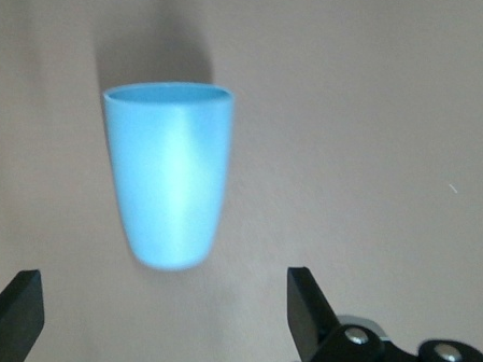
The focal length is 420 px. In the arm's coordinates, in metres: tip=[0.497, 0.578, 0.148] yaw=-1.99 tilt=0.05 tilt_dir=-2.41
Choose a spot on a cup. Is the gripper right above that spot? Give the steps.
Cup: at (170, 177)
Spot straight below the gripper: (166, 212)
Gap right in the picture ≈ 0.002 m
Gap up in the picture ≈ 0.022 m
Picture right, in the arm's axes = (cos(yaw), sin(yaw)) = (cos(-1.99), sin(-1.99)) = (-0.407, -0.913)
Picture up, in the arm's axes = (-sin(yaw), cos(yaw)) = (0.913, -0.407)
Move = gap right × picture right + gap up × picture up = 0.002 × (-0.407, -0.913) + 0.022 × (0.913, -0.407) = (0.019, -0.011) m
New position = tip + move = (0.497, 0.578) + (0.019, -0.011) = (0.516, 0.567) m
Distance to move = √(0.019² + (-0.011)²) = 0.022 m
Lined up (within 0.02 m)? 0.022 ≥ 0.02, so no
